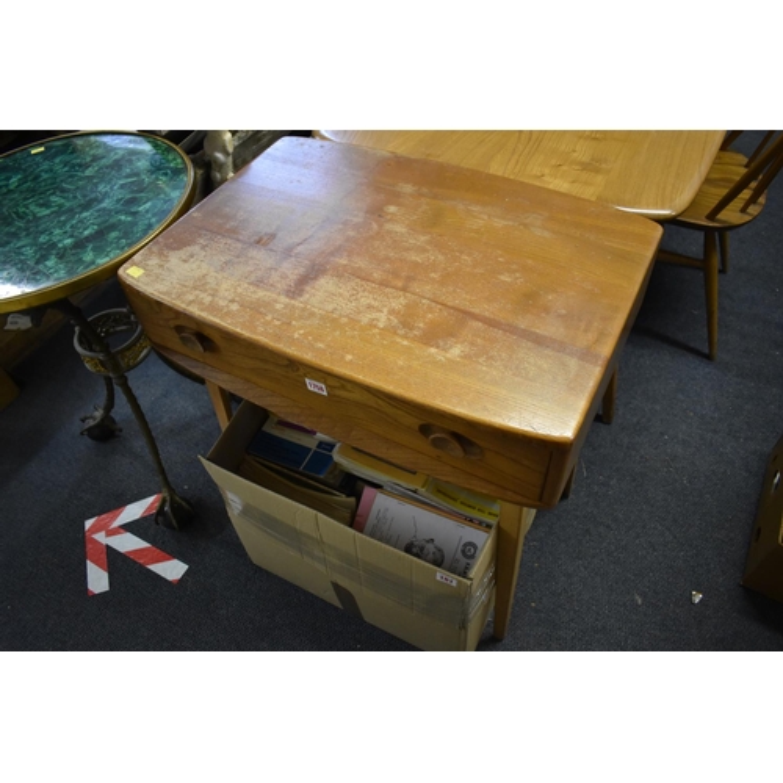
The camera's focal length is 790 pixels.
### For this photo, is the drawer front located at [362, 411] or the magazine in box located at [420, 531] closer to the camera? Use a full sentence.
Of the drawer front located at [362, 411] and the magazine in box located at [420, 531], nearest the camera position is the drawer front.

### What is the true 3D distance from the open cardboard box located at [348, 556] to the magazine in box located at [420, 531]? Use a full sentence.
The Euclidean distance from the open cardboard box located at [348, 556] to the magazine in box located at [420, 531] measures 11 cm.

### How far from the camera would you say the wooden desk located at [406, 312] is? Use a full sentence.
The distance from the camera to the wooden desk located at [406, 312] is 98 cm.

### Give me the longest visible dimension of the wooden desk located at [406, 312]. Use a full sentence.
The length of the wooden desk located at [406, 312] is about 62 cm.

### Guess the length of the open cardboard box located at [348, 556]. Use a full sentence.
The span of the open cardboard box located at [348, 556] along its longest direction is 51 cm.

